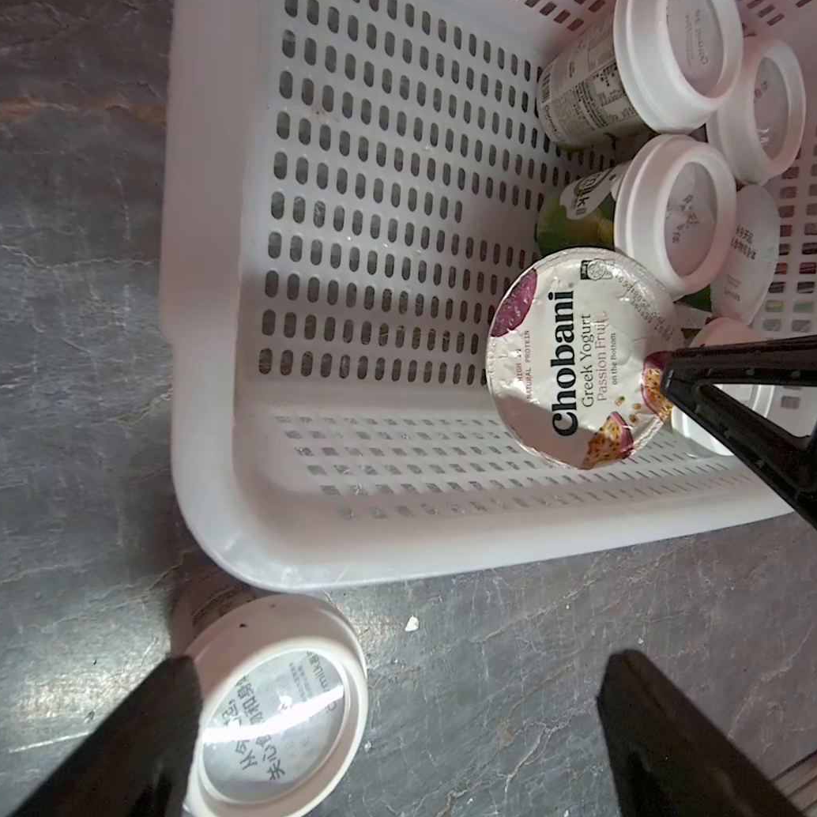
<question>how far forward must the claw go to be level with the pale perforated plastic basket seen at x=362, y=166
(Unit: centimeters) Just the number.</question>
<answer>20.1</answer>
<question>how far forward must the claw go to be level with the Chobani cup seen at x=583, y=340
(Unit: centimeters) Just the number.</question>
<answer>15.8</answer>
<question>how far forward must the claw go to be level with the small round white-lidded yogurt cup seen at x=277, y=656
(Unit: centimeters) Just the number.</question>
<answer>5.3</answer>
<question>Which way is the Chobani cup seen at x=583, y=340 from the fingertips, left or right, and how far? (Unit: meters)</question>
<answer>0.081 to the right</answer>
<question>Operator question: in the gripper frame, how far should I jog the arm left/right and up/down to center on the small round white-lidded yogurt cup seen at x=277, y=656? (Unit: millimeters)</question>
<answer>40 to the left, 64 down</answer>
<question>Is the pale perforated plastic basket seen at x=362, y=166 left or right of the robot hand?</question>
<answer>left</answer>
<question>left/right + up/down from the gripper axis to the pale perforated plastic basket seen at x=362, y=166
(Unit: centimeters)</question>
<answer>1.8 to the left, 5.9 up</answer>
